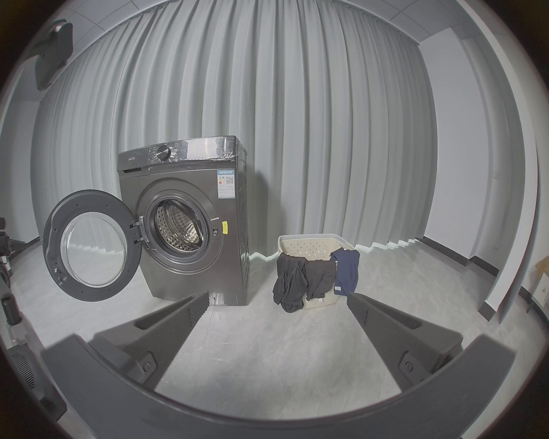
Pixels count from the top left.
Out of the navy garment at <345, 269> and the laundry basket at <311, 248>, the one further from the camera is the laundry basket.
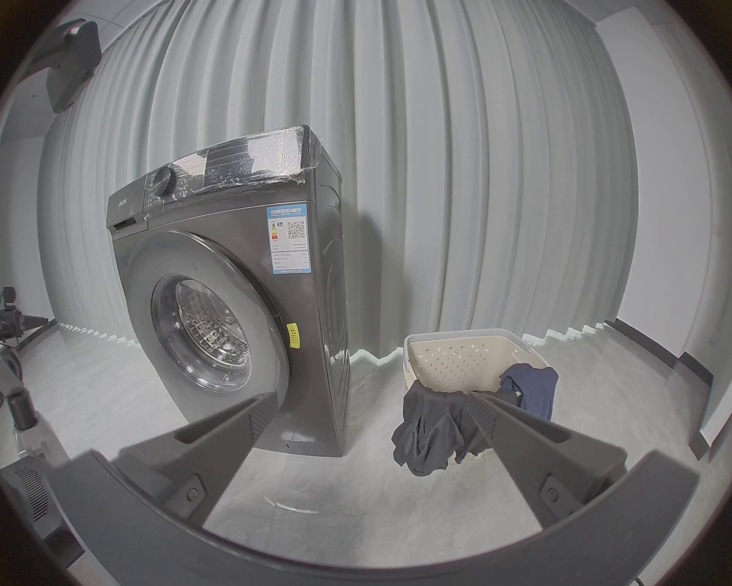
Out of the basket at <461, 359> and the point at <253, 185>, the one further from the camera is the basket at <461, 359>.
